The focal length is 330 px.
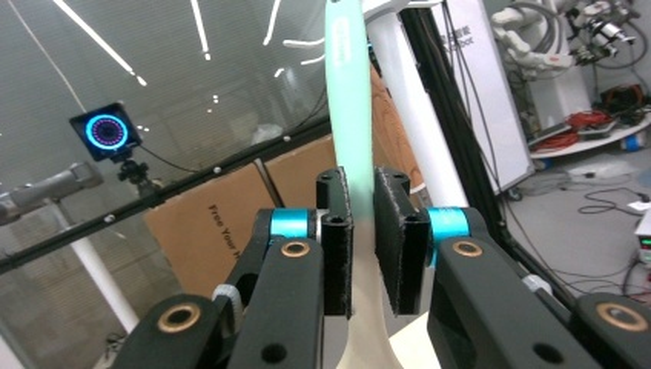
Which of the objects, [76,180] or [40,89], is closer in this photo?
[76,180]

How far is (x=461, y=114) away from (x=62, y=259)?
2723mm

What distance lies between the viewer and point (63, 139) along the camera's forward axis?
2214 millimetres

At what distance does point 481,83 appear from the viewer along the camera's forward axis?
2.126 meters

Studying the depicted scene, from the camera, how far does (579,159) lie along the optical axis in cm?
237.1

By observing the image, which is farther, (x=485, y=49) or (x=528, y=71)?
(x=528, y=71)

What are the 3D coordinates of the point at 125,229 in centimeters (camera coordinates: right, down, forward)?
(-143.1, 33.0, 236.2)

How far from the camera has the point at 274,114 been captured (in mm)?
2621

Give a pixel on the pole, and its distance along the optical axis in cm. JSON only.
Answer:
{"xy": [418, 116], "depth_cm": 19.7}

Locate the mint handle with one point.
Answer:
(349,100)

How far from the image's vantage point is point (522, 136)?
90.50 inches

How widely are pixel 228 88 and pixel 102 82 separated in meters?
0.823

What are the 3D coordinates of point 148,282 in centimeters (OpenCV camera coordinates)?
(-131.7, 73.0, 245.6)

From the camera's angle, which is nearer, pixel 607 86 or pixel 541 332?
pixel 541 332

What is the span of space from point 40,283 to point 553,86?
12.830 ft

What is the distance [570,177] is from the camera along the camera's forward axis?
2192 millimetres

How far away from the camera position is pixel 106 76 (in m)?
2.246

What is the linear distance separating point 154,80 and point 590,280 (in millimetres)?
2733

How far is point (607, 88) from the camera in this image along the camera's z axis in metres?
2.600
